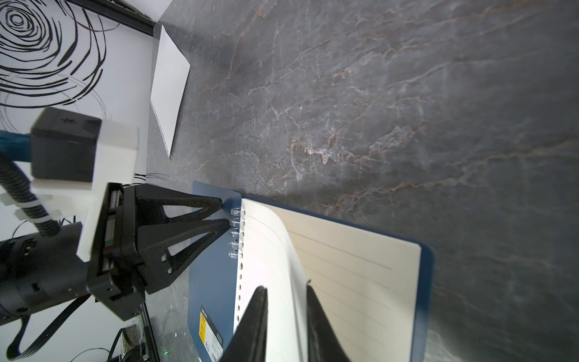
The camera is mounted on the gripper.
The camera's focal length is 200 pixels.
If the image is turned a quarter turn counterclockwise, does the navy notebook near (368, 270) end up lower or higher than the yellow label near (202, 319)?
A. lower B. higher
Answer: B
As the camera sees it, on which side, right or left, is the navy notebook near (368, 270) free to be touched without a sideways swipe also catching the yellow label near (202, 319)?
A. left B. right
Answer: B
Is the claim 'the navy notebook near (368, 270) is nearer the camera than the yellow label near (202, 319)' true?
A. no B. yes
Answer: B
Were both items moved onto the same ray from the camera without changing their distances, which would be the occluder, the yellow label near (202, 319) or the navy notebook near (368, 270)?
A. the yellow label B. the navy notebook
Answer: B
